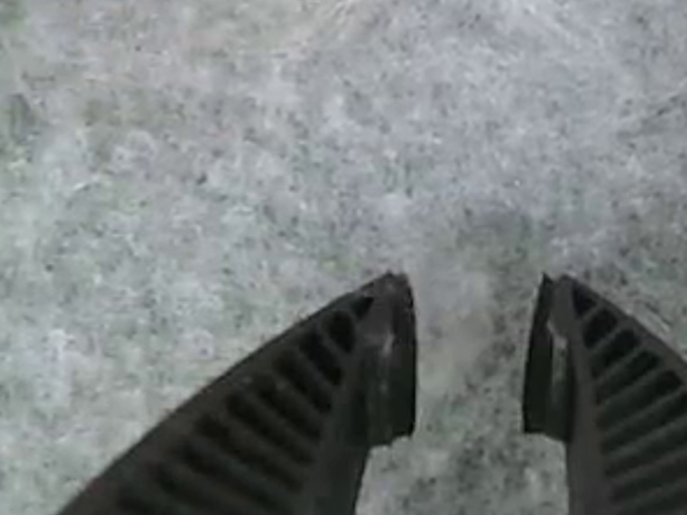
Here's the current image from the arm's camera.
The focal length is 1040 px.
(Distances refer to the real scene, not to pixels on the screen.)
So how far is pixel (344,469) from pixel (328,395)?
0.8 cm

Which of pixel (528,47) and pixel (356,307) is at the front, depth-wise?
Pixel (356,307)

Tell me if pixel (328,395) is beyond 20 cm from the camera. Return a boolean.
False

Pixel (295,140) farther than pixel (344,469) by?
5.0 cm

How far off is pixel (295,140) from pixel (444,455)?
5.1 cm

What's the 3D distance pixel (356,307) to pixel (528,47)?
5.8 cm

